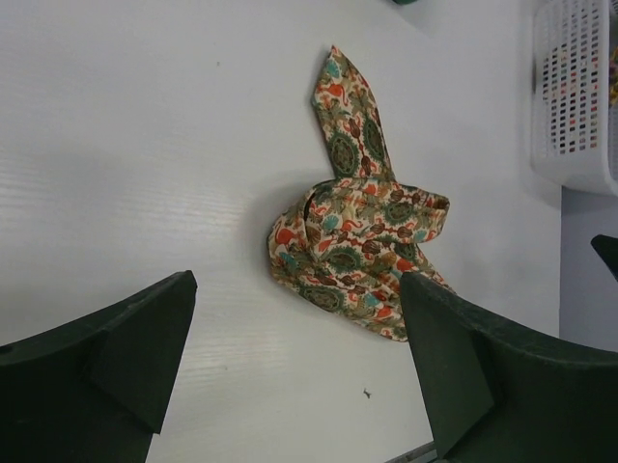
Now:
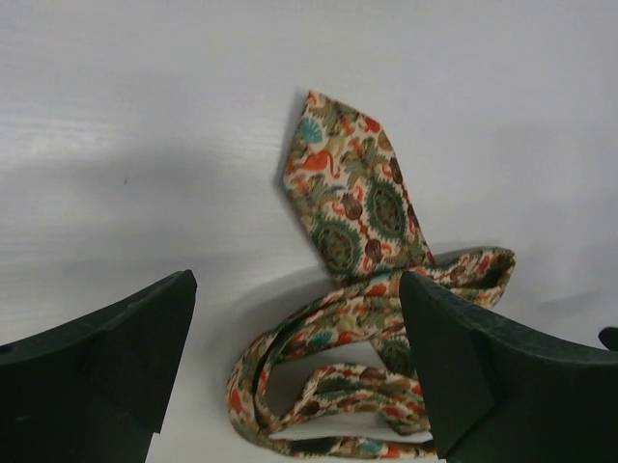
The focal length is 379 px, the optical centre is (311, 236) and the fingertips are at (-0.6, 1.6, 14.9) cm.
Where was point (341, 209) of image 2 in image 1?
[348, 128]
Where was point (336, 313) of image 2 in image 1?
[344, 199]
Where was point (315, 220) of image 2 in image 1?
[332, 129]
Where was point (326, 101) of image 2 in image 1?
[342, 55]
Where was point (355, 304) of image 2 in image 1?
[357, 196]
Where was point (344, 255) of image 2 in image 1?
[348, 161]
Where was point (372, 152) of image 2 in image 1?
[365, 98]
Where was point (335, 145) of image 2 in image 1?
[346, 84]
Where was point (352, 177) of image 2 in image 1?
[355, 109]
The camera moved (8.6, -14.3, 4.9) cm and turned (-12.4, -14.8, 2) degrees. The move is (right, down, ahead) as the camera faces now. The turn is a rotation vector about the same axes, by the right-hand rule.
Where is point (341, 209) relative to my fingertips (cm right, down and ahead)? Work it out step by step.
Match in image 1: (348, 128)
Lens distortion: small
Without the rotation = (348, 128) rotated by (12.4, 14.8, -2) degrees = (455, 17)
Disparity in y = 17 − 209 = -192 px
Pixels from centre = 17 − 236 = -219 px
Depth = (focal length × move down − pixels from centre × move ahead) / disparity = (379 × (-14.3) − (-219) × 4.9) / (-192) = (-5419.7 − (-1073.1)) / (-192) = -4346.6 / (-192) = 22.6 cm
Right of the camera = (x − centre x) × depth / focal length = (341 − 311) × 22.6 / 379 = 1.8 cm
Down from the camera = (y − centre y) × depth / focal length = (209 − 236) × 22.6 / 379 = -1.6 cm
Offset = (right, down, depth) − fingertips = (1.8, -1.6, 22.6) − (-0.6, 1.6, 14.9) = (2.4, -3.2, 7.7) cm
Is that point where the fingertips would close? no
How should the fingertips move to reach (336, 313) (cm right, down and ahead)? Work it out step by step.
Match in image 1: (344, 199)
Lens distortion: small
Without the rotation = (344, 199) rotated by (12.4, 14.8, -2) degrees = (449, 105)
Disparity in y = 105 − 313 = -208 px
Pixels from centre = 105 − 236 = -131 px
Depth = (focal length × move down − pixels from centre × move ahead) / disparity = (379 × (-14.3) − (-131) × 4.9) / (-208) = (-5419.7 − (-641.9)) / (-208) = -4777.8 / (-208) = 23.0 cm
Right of the camera = (x − centre x) × depth / focal length = (336 − 311) × 23.0 / 379 = 1.5 cm
Down from the camera = (y − centre y) × depth / focal length = (313 − 236) × 23.0 / 379 = 4.7 cm
Offset = (right, down, depth) − fingertips = (1.5, 4.7, 23.0) − (-0.6, 1.6, 14.9) = (2.1, 3.1, 8.1) cm
Is that point where the fingertips would close? no
